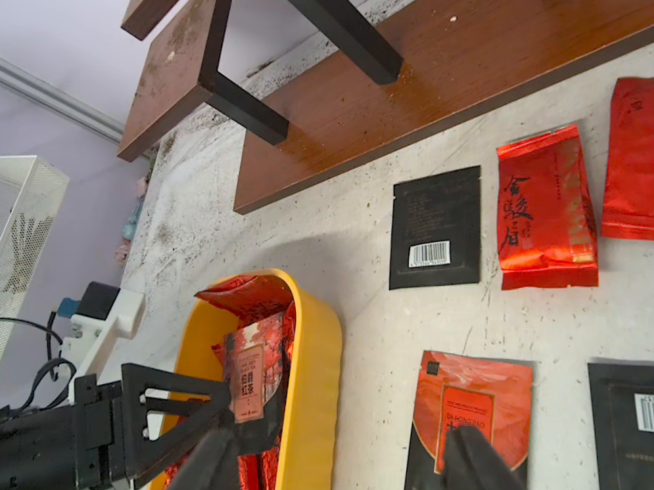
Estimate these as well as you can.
Tell me the actual length of the red foil tea bag at (549, 245). Use a full sentence.
=> The span of the red foil tea bag at (549, 245) along its longest direction is 10.3 cm.
How far away does the red foil tea bag at (549, 245) sit from the point where this was shot? Use a full sentence.
=> The red foil tea bag at (549, 245) sits 26.9 cm from the camera.
Tell me how far into the scene the shallow yellow storage box at (307, 443) sits, measured from the camera. Use a full sentence.
=> The z-distance from the camera to the shallow yellow storage box at (307, 443) is 30.8 cm.
